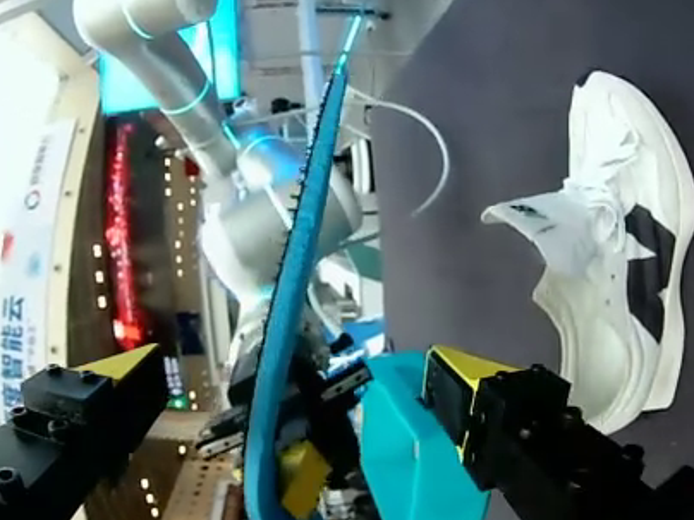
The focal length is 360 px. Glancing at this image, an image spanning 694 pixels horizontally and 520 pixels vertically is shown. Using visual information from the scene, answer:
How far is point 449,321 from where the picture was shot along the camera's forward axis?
0.665 meters

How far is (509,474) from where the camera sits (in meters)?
0.062

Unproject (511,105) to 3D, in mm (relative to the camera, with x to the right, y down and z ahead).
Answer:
(219, -189, 406)

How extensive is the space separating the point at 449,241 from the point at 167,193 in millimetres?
6025

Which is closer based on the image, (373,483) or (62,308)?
(373,483)

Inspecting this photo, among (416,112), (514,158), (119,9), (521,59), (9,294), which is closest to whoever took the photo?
(119,9)

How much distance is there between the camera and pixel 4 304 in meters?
3.518

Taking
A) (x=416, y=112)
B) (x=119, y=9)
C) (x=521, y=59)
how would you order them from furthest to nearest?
1. (x=416, y=112)
2. (x=521, y=59)
3. (x=119, y=9)

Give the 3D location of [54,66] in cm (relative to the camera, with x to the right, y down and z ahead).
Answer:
(-406.2, -264.4, 330.5)

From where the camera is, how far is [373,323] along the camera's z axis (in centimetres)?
164.0

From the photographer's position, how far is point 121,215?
17.121ft

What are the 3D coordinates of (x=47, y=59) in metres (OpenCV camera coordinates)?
(-3.996, -2.632, 3.075)

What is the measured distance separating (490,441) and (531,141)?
40.8 cm

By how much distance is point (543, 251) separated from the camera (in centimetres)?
18.2

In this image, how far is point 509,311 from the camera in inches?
18.54

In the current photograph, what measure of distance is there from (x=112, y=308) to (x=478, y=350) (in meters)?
6.417

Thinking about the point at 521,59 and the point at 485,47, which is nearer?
the point at 521,59

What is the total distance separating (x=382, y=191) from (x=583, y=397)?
0.845m

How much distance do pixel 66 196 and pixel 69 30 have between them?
2.575 meters

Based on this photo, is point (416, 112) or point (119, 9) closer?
point (119, 9)

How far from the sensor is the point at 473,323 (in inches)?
22.70

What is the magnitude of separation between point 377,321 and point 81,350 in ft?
16.522

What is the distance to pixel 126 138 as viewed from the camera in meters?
5.158
